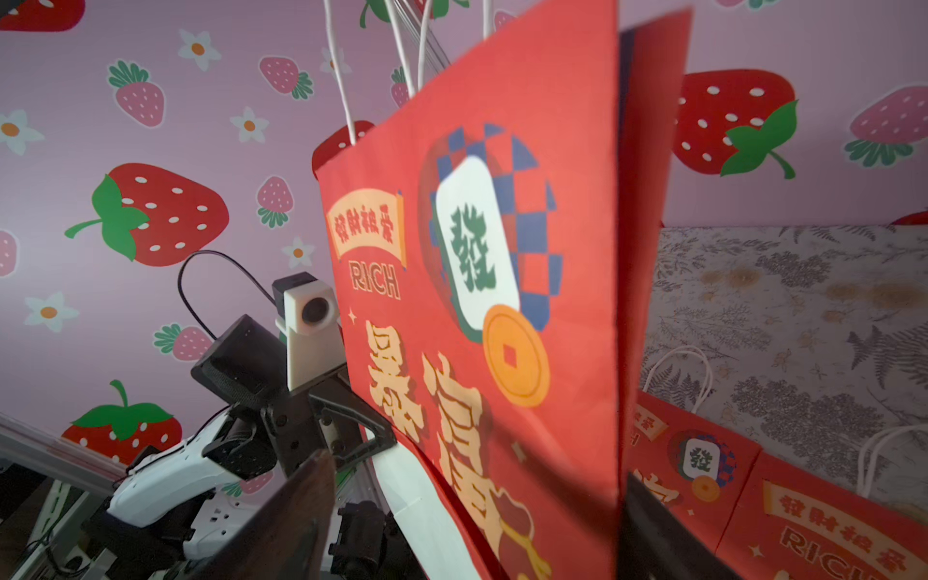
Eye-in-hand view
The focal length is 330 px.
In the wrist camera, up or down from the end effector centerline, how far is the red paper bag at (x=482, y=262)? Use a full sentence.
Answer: The gripper's vertical error to the red paper bag at (x=482, y=262), expressed in its own frame, is 5.3 centimeters up.
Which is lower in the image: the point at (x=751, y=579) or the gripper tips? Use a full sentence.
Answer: The point at (x=751, y=579) is lower in the image.
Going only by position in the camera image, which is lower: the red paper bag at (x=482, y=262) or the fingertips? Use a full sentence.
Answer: In the camera image, the fingertips appear lower than the red paper bag at (x=482, y=262).
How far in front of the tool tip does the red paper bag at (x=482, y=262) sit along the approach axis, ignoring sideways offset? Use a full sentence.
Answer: The forward offset of the red paper bag at (x=482, y=262) from the gripper's fingertips along the gripper's pointing direction is 2.0 centimeters.
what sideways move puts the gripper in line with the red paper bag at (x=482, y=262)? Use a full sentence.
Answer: The horizontal offset in the image from the tool tip to the red paper bag at (x=482, y=262) is 0.6 centimeters to the right.
